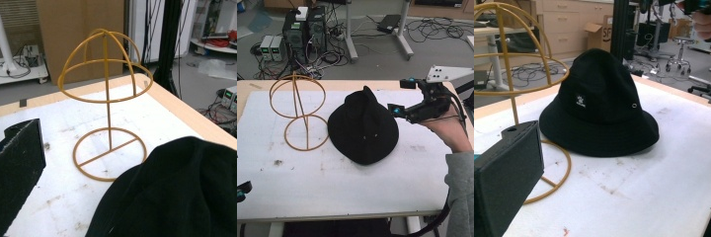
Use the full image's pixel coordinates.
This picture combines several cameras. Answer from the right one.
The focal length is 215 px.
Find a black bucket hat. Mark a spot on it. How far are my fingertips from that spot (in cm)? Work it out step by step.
Where the fingertips would meet: at (640, 132), depth ≈ 11.4 cm
Black bucket hat: at (598, 106), depth ≈ 43.8 cm
Ahead = object depth − fingertip depth = 43.8 − 11.4 = 32.4 cm
Right of the fingertips ≈ -5.9 cm
Down from the fingertips ≈ -3.3 cm
Straight-line distance = √(ahead² + right² + down²) = √(32.4² + (-5.9)² + (-3.3)²) = 33.1 cm
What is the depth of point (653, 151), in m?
0.461
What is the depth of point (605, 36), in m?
3.027
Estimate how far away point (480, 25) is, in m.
1.451
